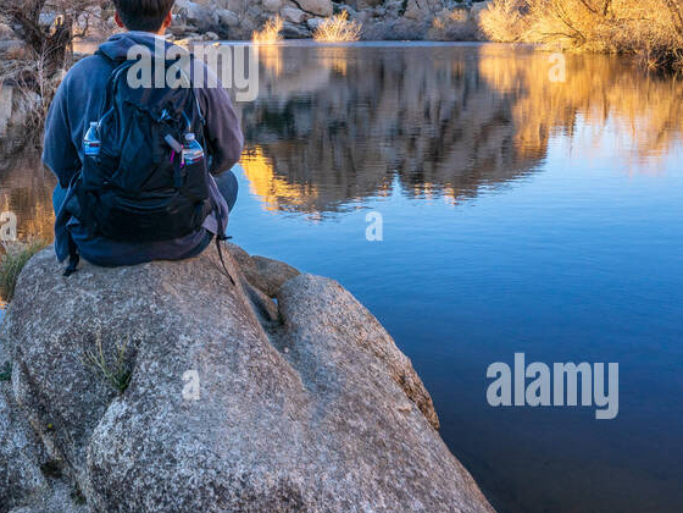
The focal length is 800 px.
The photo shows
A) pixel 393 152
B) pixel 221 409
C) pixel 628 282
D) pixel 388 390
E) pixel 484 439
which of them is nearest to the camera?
pixel 221 409

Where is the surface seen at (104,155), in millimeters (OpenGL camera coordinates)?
(-1118, 466, -3642)

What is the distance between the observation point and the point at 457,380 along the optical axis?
612 cm

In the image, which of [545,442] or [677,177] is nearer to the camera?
[545,442]

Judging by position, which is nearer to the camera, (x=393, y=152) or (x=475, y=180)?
(x=475, y=180)

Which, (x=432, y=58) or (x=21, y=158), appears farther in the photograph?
(x=432, y=58)

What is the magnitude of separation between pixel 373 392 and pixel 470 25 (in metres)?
62.1

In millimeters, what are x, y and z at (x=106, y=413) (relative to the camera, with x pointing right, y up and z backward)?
(-1039, -688, -3547)

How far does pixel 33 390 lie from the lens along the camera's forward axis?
4010mm

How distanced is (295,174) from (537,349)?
7245 millimetres

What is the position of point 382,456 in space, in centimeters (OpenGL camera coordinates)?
(15, -84, -375)

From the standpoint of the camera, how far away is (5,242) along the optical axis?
8.52 m

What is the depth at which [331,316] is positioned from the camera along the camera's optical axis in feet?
15.3

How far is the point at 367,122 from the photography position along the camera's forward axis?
19052 millimetres

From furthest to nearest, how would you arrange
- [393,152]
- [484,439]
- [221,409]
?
1. [393,152]
2. [484,439]
3. [221,409]

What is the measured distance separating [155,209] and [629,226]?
774 cm

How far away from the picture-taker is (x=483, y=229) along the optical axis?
10.0 metres

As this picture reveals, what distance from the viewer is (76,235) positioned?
423cm

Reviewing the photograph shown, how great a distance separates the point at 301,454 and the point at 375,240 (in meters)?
6.11

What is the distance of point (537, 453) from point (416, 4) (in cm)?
7139

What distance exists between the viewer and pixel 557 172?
531 inches

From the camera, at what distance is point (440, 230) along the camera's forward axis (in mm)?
9905

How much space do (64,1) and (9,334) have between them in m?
17.0
